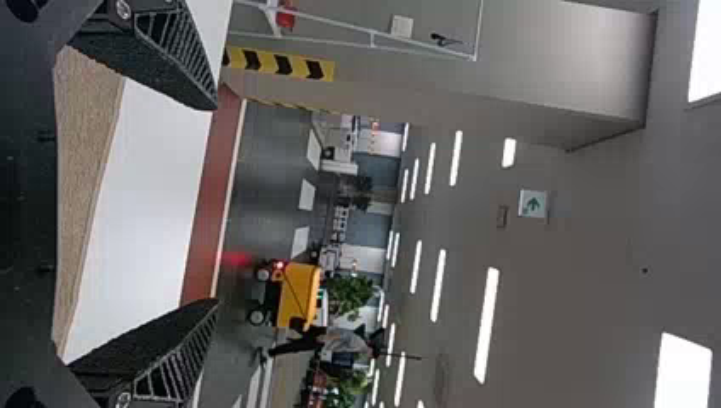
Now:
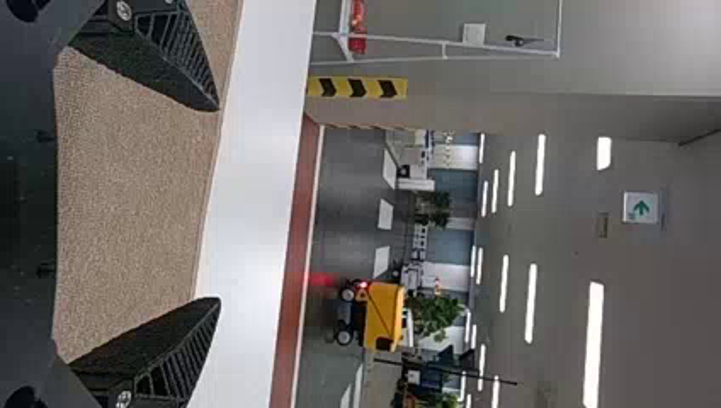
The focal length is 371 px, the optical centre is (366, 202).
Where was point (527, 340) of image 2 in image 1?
[433, 319]
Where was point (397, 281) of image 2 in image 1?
[314, 262]
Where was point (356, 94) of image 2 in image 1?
[281, 71]
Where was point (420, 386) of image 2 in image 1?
[332, 364]
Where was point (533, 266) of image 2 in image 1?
[442, 251]
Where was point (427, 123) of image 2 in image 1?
[352, 108]
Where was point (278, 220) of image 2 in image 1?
[183, 201]
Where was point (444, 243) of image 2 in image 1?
[363, 227]
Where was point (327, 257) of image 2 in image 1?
[244, 236]
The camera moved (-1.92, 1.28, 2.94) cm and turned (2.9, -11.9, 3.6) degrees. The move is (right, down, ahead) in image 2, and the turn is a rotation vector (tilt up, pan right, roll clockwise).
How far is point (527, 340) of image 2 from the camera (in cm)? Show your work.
Match in image 1: (433, 319)
Lens distortion: small
Without the rotation = (433, 319) rotated by (-2.9, 11.9, -3.6) degrees = (528, 341)
Parallax in x = 528 - 527 = 1 px, too small to triangulate
Depth by eye ≈ 609.6 cm
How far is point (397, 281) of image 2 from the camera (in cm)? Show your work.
Match in image 1: (314, 262)
Lens distortion: small
Without the rotation = (314, 262) rotated by (-2.9, 11.9, -3.6) degrees = (396, 282)
Parallax in x = 396 - 397 = -1 px, too small to triangulate
Depth by eye ≈ 977.1 cm
